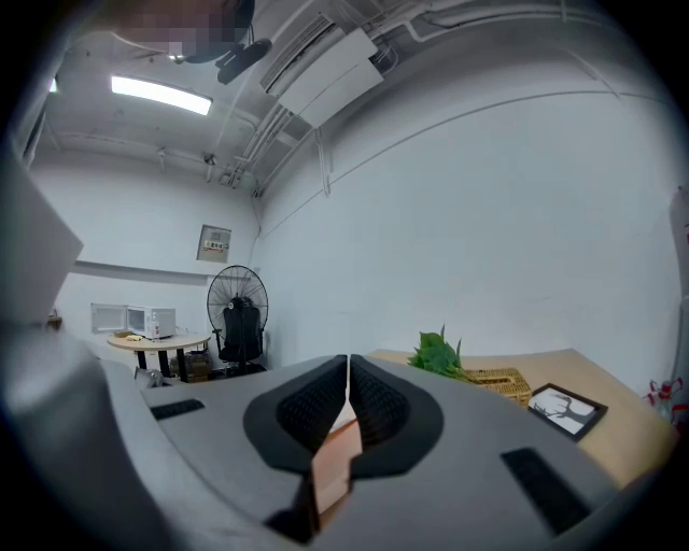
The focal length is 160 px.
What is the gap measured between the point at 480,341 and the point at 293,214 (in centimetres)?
202.3

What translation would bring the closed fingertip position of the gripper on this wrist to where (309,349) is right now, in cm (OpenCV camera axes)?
(-33.4, 62.1, 129.5)

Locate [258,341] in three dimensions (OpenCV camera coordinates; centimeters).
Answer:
(-118.4, 89.0, 195.8)

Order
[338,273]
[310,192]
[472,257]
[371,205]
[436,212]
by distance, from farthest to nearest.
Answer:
[310,192]
[338,273]
[371,205]
[436,212]
[472,257]

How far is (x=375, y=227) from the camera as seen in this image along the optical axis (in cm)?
104.5

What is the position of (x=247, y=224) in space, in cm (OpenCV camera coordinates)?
(-168.4, -87.2, 243.9)

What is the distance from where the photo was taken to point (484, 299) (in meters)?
0.607

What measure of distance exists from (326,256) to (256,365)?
2.192 meters

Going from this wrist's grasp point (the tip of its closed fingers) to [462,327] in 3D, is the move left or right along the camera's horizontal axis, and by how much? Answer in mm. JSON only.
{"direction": "right", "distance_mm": 558}

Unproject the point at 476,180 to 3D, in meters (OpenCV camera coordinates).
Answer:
(0.671, -0.496, 0.638)

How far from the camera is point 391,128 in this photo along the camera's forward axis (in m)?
1.009

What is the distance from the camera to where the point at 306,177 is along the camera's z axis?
5.668ft

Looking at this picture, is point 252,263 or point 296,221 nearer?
point 296,221

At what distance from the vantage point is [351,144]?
1.302m

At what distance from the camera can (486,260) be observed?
61.5cm

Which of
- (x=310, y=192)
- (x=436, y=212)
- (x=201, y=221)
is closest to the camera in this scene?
(x=436, y=212)

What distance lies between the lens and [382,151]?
3.425 ft

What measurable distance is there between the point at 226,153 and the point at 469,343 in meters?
3.379

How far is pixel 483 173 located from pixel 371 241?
764mm

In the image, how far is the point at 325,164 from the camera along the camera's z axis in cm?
152.4

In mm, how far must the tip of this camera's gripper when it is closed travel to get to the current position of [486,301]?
813

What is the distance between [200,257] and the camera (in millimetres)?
1895

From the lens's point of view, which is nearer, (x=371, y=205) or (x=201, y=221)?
(x=371, y=205)

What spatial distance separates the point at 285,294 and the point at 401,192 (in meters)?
1.502

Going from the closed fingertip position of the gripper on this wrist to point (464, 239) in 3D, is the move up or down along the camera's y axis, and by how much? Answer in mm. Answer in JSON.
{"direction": "up", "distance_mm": 232}

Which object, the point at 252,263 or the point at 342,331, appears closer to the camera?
the point at 342,331

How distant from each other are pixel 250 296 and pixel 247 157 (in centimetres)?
196.3
